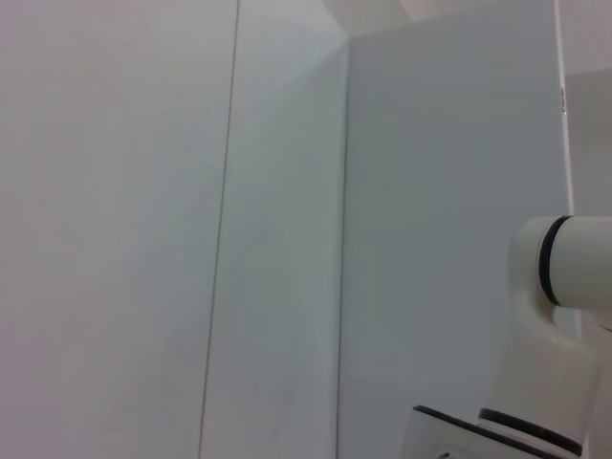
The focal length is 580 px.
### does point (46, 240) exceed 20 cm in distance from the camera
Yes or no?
yes

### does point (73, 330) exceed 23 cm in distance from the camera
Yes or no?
yes

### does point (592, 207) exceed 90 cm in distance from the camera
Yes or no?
yes

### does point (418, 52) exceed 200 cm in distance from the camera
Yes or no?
no

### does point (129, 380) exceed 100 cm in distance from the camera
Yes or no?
no

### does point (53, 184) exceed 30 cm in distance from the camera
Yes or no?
yes

